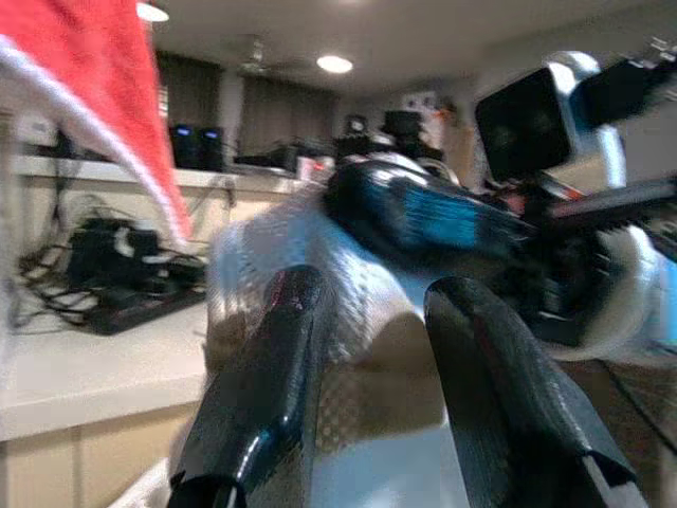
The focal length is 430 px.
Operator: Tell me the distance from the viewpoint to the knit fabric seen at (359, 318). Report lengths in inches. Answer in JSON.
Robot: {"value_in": 3.9}
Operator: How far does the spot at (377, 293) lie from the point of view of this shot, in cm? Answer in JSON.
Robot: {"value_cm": 10.5}
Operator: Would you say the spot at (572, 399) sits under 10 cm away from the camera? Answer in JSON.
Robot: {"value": true}
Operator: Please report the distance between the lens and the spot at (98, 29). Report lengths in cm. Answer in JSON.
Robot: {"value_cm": 26.9}
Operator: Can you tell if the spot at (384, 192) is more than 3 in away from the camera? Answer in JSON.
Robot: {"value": true}
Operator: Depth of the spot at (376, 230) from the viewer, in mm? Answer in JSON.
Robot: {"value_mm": 112}
